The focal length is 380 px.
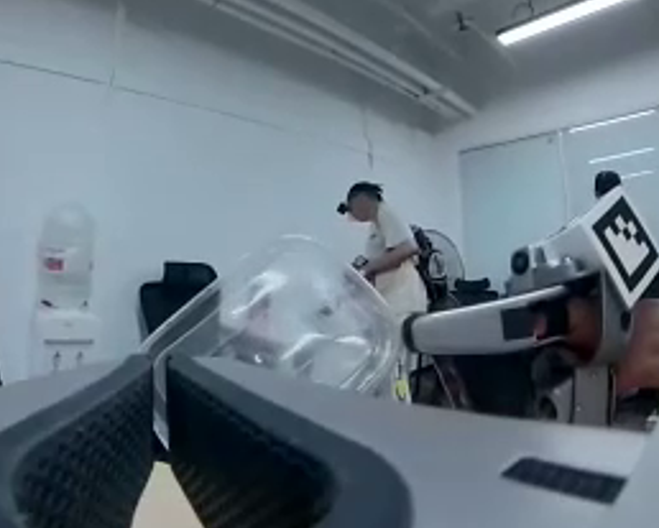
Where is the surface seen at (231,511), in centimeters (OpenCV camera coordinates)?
(-1.9, 6.2, 9.1)

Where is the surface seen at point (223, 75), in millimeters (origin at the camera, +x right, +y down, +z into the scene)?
(-644, -1275, 2359)

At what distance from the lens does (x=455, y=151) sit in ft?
14.82

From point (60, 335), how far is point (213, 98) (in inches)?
68.62

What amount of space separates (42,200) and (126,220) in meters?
0.48

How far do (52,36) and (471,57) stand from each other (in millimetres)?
4352

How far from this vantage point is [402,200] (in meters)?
3.98

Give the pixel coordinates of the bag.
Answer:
(310, 315)

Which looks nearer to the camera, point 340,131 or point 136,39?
point 136,39

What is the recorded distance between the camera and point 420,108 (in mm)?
4444

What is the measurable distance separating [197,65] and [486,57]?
11.200ft

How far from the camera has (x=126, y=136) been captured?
1.84m

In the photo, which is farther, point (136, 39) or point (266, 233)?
point (266, 233)

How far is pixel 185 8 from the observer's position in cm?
212.3

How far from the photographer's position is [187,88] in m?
2.15

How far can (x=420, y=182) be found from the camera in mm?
4278

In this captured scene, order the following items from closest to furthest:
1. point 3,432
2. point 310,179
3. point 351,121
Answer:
point 3,432
point 310,179
point 351,121

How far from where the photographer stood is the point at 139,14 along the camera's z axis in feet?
6.11
